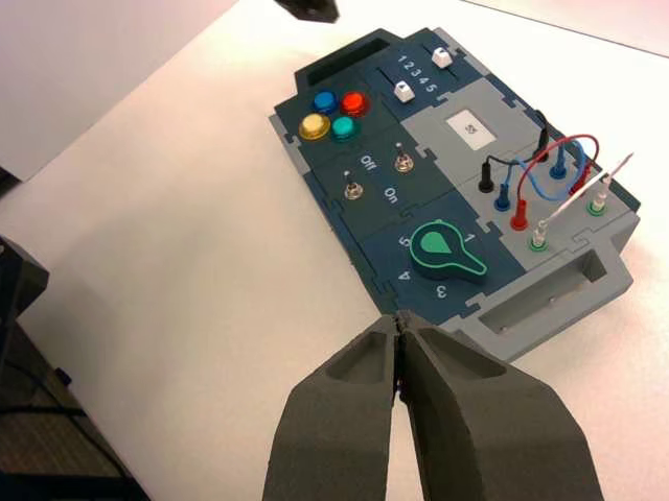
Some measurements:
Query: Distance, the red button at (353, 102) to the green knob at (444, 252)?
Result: 0.203 m
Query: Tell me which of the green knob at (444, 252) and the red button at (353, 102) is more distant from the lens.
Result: The red button
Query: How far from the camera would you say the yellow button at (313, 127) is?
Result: 0.456 m
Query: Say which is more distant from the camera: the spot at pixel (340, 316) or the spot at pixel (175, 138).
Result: The spot at pixel (175, 138)
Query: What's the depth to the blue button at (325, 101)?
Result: 0.472 m
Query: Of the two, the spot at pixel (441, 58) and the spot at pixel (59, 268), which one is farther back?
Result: The spot at pixel (59, 268)
